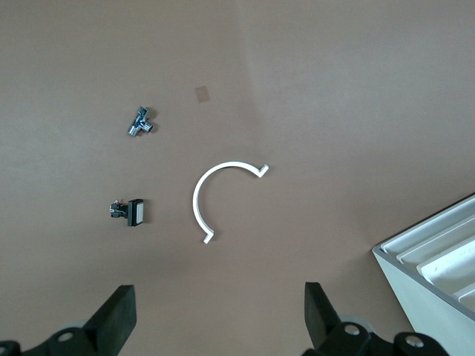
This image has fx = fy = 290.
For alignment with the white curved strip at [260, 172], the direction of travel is right.
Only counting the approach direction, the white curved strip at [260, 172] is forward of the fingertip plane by 16.5 inches.
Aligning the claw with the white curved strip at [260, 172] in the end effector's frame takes 2.0 inches right and 1.7 inches up.
